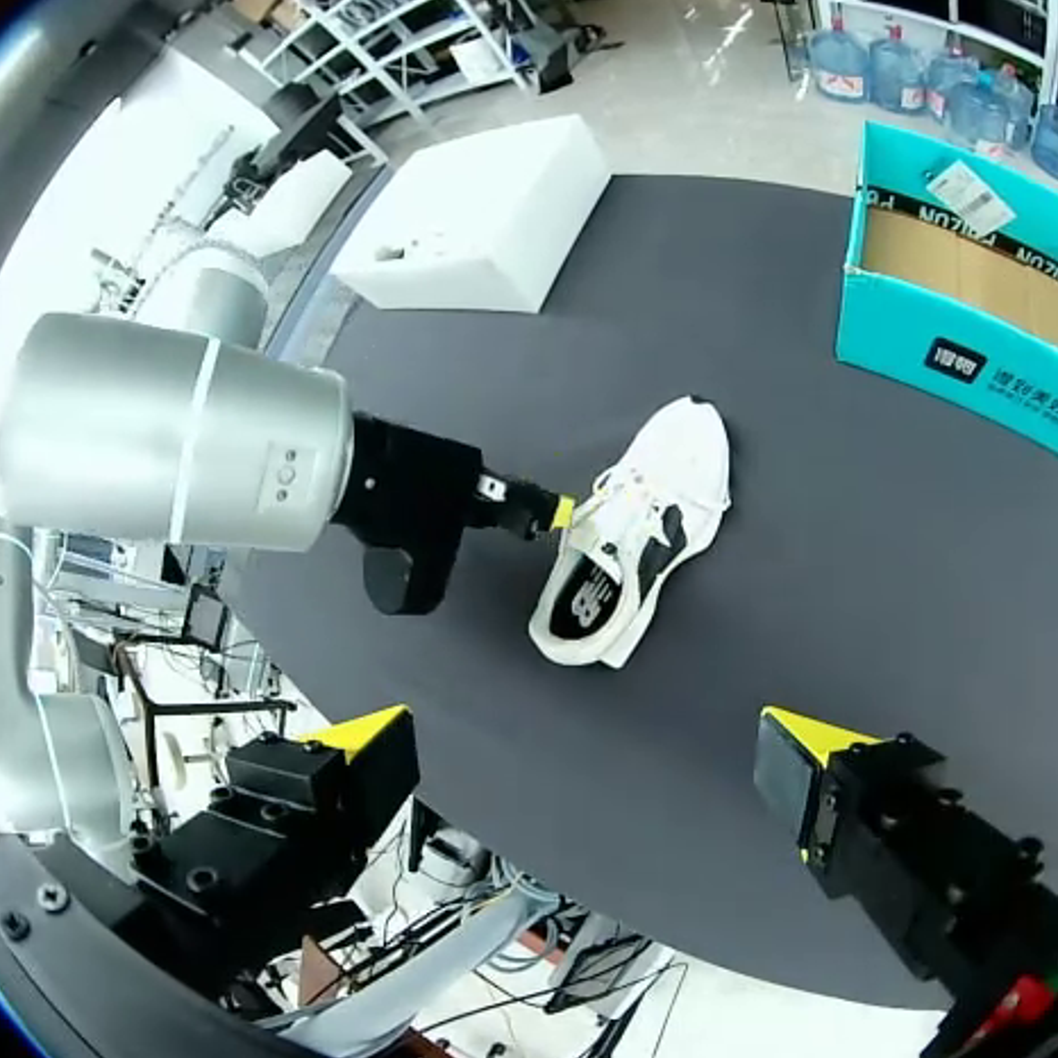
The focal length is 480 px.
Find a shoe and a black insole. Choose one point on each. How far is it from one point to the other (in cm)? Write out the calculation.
Shoe: at (652, 516), depth ~ 41.8 cm
Black insole: at (586, 602), depth ~ 46.0 cm
Gap in the image plane ~ 10.0 cm
Depth gap = 46.0 - 41.8 = 4.2 cm
Distance = sqrt(gap in the image plane**2 + depth gap**2) = sqrt(10.0**2 + 4.2**2) = 10.8 cm
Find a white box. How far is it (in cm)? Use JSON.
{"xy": [475, 223], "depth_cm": 50.6}
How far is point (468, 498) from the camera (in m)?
0.263
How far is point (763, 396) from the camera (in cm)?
47.4
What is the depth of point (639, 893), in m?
0.425
